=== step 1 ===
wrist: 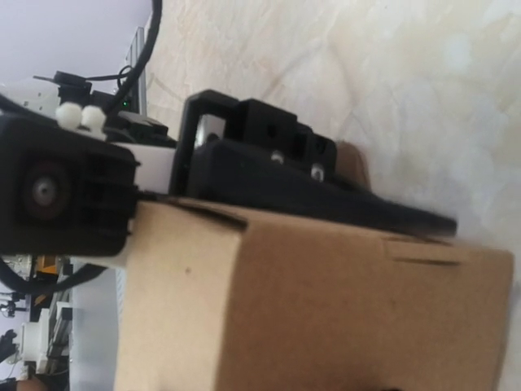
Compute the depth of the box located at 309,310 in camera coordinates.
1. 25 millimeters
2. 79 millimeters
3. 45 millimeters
2
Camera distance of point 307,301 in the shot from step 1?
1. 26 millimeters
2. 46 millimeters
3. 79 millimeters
3
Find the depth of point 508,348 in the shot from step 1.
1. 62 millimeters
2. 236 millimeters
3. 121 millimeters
3
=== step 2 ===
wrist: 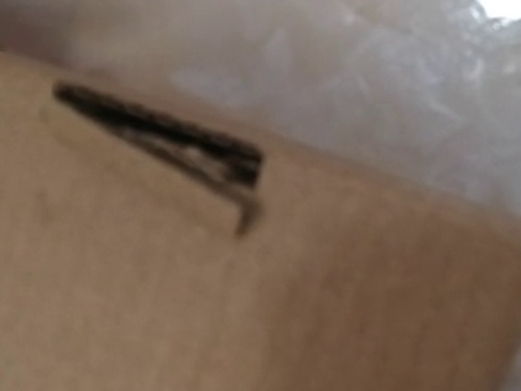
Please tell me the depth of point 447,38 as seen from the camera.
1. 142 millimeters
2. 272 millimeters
1
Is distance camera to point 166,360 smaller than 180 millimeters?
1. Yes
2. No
1
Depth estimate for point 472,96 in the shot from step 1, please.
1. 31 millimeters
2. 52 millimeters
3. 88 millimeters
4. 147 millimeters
4
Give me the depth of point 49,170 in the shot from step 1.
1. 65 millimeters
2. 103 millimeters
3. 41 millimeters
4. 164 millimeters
2
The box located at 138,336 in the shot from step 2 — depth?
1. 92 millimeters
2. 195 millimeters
1
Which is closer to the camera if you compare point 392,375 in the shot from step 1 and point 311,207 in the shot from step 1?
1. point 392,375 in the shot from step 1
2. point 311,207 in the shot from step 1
1
